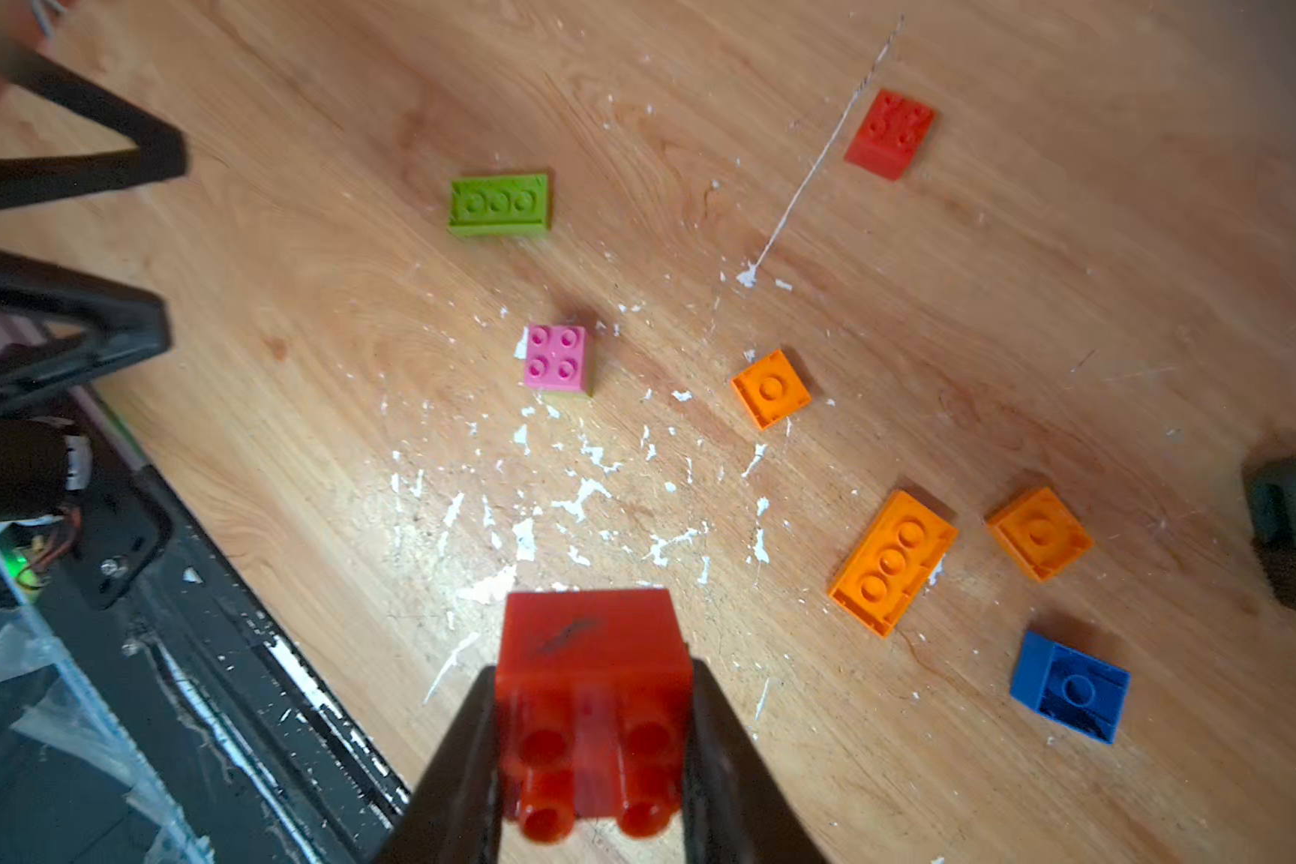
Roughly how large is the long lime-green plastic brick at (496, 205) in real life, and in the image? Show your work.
Actual size ≈ 6.4 cm
Edges: (452, 206), (549, 204)
Size in pixels = √((549 - 452)² + (206 - 204)²) = 97 px
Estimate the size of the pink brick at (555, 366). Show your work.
Actual size ≈ 3.3 cm
Edges: (554, 390), (557, 326)
Size in pixels = √((557 - 554)² + (390 - 326)²) = 64 px
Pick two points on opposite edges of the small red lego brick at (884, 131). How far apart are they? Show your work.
Actual size ≈ 3.2 cm
Edges: (864, 121), (917, 150)
Size in pixels = √((917 - 864)² + (150 - 121)²) = 60 px
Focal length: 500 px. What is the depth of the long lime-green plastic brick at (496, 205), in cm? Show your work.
Distance from the camera = focal length × actual size / size in pixels = 500 × 6.4 / 97 = 33.0 cm
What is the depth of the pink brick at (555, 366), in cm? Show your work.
Distance from the camera = focal length × actual size / size in pixels = 500 × 3.3 / 64 = 25.8 cm
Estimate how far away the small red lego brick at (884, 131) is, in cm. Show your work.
Distance from the camera = focal length × actual size / size in pixels = 500 × 3.2 / 60 = 26.7 cm
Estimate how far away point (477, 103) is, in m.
0.344
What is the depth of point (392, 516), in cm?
31.9
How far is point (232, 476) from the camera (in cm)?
34.1
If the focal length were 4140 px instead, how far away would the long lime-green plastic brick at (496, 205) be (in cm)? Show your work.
Distance from the camera = focal length × actual size / size in pixels = 4140 × 6.4 / 97 = 273.2 cm
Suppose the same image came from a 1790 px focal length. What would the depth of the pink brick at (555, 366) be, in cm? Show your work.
Distance from the camera = focal length × actual size / size in pixels = 1790 × 3.3 / 64 = 92.3 cm
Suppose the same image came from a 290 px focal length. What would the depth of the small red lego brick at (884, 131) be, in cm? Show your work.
Distance from the camera = focal length × actual size / size in pixels = 290 × 3.2 / 60 = 15.5 cm
